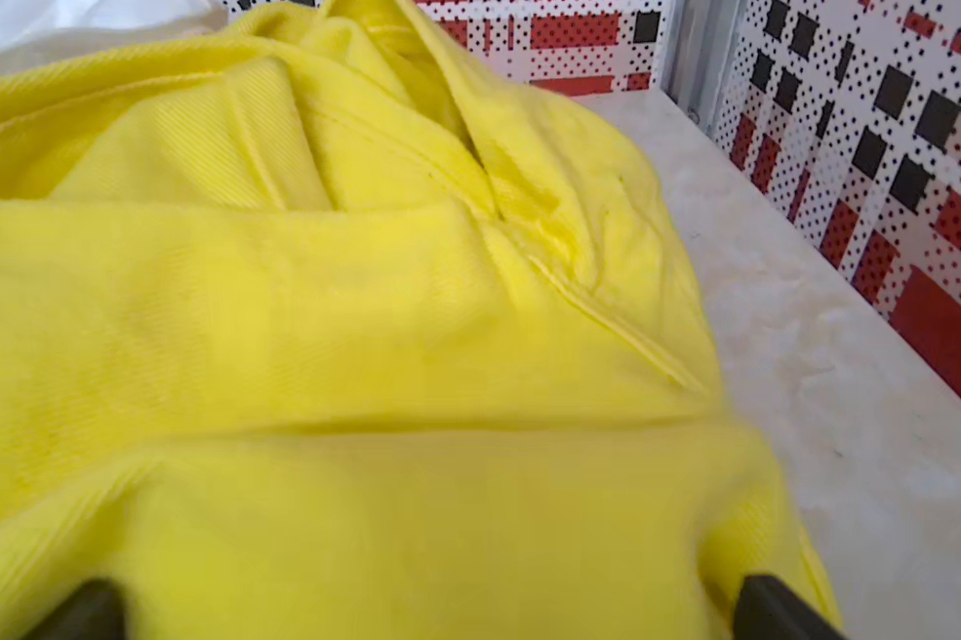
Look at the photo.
In the camera picture, the vertical way to aim at the yellow garment at <197, 338> is up.
The sideways correction needed to align the end effector with the yellow garment at <197, 338> is 40 millimetres left.
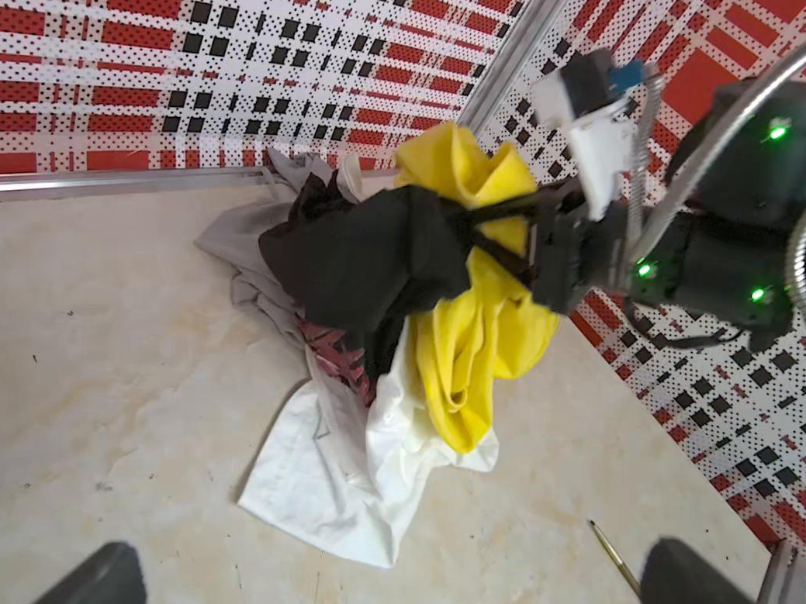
The sideways correction needed to align the end effector with the black cloth at <363, 273> is 17 millimetres left.
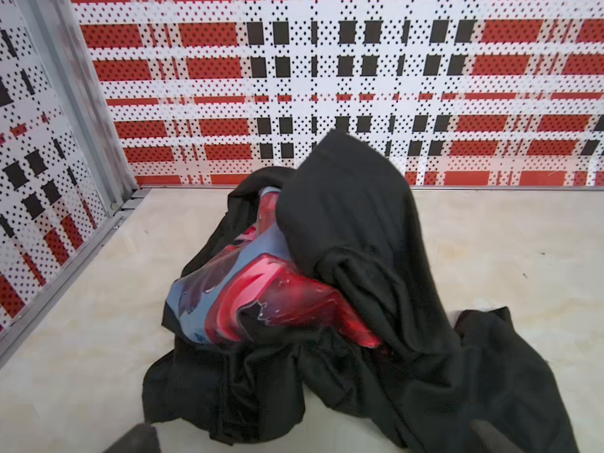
The sideways correction needed to align the end effector with the cloth at <365, 274> is 28 millimetres right.
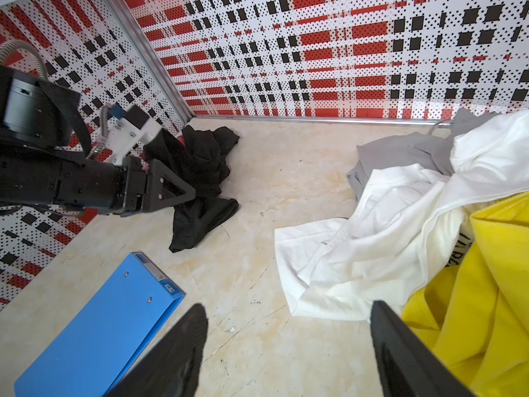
The sideways correction needed to align the end effector with the grey garment at <396, 152> is 199 millimetres right.
